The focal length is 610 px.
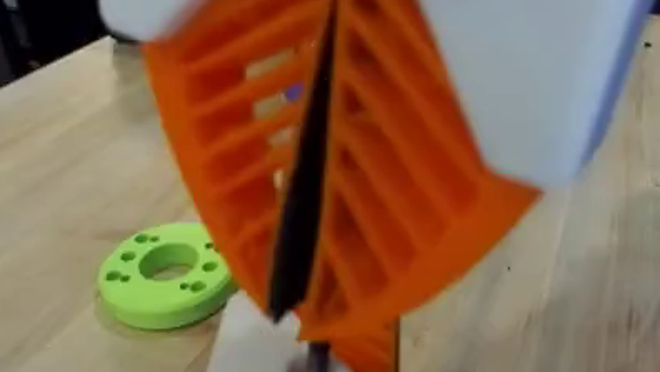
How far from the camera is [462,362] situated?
1.153 ft

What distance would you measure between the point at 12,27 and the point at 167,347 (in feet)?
7.919

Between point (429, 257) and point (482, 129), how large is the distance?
0.095 feet

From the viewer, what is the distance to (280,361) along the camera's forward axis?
12.8cm

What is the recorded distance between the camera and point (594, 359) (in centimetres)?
34.7

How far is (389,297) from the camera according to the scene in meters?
0.122

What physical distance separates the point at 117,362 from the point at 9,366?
2.44 inches

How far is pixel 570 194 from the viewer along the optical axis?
49.1cm

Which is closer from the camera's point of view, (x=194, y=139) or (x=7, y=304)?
(x=194, y=139)

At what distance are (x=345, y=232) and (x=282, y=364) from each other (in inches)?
1.23

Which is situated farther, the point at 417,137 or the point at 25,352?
the point at 25,352

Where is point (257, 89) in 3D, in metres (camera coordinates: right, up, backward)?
(-0.015, 0.020, -0.128)

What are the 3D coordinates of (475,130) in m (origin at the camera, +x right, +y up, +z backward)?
(0.024, 0.009, -0.098)

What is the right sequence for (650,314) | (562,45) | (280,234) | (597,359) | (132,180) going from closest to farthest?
1. (562,45)
2. (280,234)
3. (597,359)
4. (650,314)
5. (132,180)

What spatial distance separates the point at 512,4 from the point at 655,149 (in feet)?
1.768

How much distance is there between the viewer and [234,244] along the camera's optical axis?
14.0cm

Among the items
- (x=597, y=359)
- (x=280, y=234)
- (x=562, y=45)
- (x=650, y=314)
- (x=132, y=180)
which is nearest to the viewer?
(x=562, y=45)

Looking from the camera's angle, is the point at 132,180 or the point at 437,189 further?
the point at 132,180

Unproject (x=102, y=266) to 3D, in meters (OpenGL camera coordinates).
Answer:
(-0.148, -0.053, -0.411)

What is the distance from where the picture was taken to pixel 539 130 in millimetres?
92

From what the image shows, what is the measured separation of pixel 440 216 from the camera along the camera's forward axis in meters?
0.113

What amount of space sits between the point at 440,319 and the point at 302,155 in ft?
0.924

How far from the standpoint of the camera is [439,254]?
113 mm
